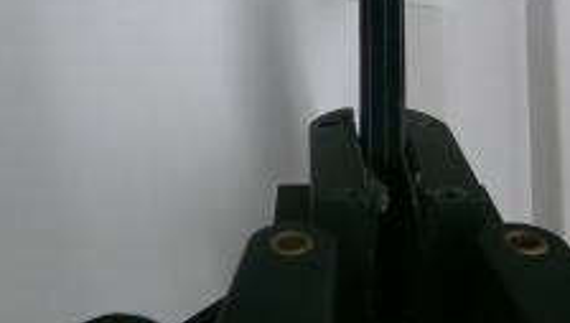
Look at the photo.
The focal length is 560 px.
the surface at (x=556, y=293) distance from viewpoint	60 millimetres
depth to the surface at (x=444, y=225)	75 millimetres
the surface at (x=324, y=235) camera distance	73 millimetres
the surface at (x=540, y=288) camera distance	61 millimetres
